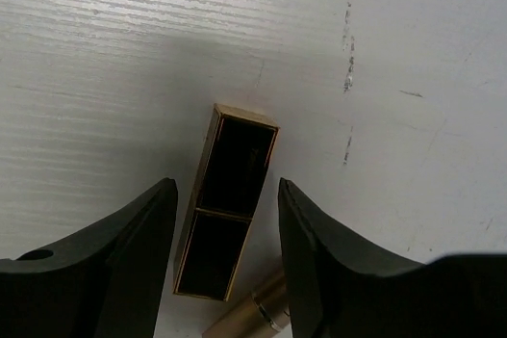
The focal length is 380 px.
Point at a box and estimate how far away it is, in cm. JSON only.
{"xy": [240, 137], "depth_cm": 13.5}
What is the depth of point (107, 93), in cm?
14.3
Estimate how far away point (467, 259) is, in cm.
3.4
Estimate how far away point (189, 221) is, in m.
0.146
